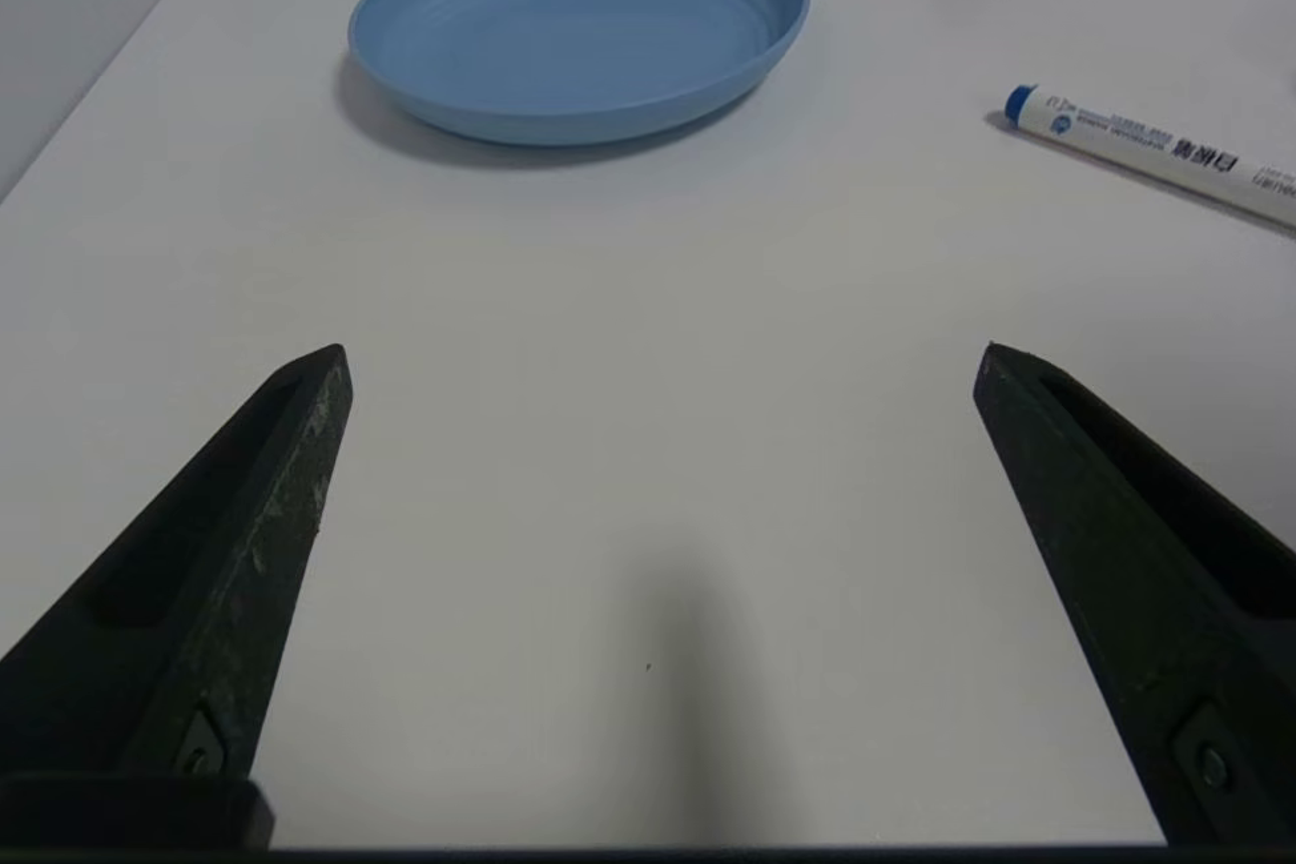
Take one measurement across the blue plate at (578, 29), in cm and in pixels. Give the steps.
Physical span ~ 19.0 cm
Opposite edges: (349, 31), (797, 31)
Span in pixels = 797 - 349 = 448 px
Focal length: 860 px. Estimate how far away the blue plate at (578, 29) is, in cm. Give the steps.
Depth = focal length * physical span / span in pixels = 860 * 19.0 / 448 = 36.5 cm
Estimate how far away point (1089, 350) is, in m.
0.24
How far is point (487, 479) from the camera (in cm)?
22.8
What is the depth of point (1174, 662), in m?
0.08
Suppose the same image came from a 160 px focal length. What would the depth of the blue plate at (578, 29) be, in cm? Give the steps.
Depth = focal length * physical span / span in pixels = 160 * 19.0 / 448 = 6.8 cm
